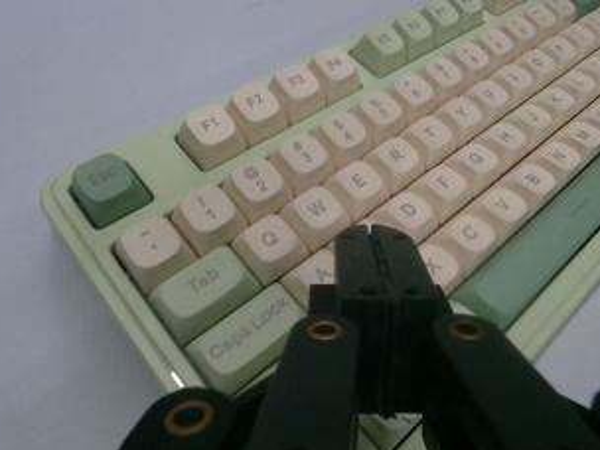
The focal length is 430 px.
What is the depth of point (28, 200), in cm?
16.8
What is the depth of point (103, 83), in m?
0.207
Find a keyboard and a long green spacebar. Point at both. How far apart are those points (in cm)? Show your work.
Keyboard: at (500, 127), depth: about 16.8 cm
Long green spacebar: at (502, 287), depth: about 13.1 cm
Difference across the image: about 6.0 cm
Depth difference = 16.8 - 13.1 = 3.7 cm
Straight-line distance = sqrt(difference across the image^2 + depth difference^2) = sqrt(6.0^2 + 3.7^2) = 7.0 cm
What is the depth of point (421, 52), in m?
0.190
